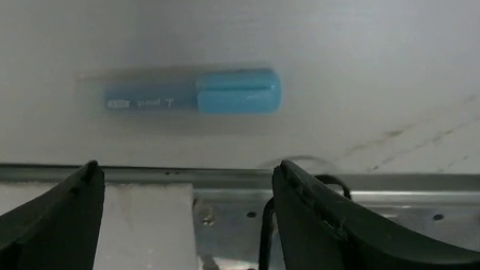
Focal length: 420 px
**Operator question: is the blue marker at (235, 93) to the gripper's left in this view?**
No.

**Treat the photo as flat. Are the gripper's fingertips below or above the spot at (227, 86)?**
Below.

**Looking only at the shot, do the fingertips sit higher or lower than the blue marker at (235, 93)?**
Lower.

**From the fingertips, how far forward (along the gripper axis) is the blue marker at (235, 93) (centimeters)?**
Approximately 7.1 cm.

